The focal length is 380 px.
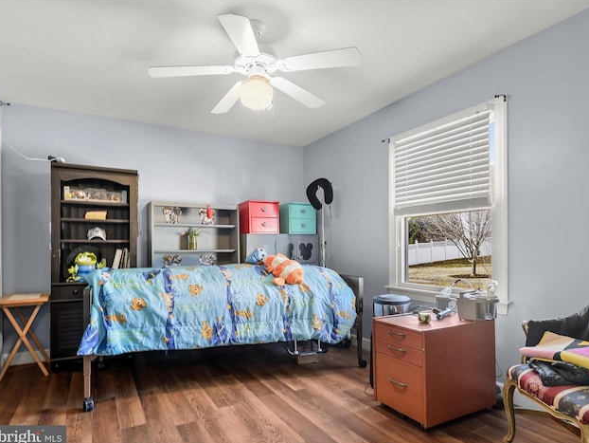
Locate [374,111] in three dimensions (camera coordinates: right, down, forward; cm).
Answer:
(84, -116, 396)

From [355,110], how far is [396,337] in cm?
242

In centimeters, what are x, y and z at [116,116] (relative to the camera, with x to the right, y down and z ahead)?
(-193, -114, 408)

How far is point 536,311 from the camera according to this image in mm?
2491

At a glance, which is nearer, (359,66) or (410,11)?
(410,11)

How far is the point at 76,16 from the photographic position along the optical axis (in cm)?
231

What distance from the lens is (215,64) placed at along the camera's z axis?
2915mm

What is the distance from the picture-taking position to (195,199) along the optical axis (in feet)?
15.0

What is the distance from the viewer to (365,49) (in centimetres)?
272

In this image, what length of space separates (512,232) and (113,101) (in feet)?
12.0

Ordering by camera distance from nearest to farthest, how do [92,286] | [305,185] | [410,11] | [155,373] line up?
[410,11] < [92,286] < [155,373] < [305,185]

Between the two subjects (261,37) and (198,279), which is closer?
(261,37)

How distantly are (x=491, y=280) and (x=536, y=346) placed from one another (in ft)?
2.53

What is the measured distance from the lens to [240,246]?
4521mm

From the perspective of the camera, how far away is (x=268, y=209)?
14.9ft

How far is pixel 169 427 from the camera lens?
2330 millimetres

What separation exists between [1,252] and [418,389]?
3813 millimetres

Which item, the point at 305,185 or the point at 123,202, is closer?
the point at 123,202

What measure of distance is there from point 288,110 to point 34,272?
119 inches

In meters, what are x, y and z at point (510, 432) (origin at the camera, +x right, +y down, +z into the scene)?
(1.17, 1.13, 2.02)

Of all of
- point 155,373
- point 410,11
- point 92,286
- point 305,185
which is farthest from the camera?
point 305,185

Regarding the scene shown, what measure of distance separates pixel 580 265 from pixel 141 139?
4180 mm

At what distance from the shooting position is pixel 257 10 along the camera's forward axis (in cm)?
225
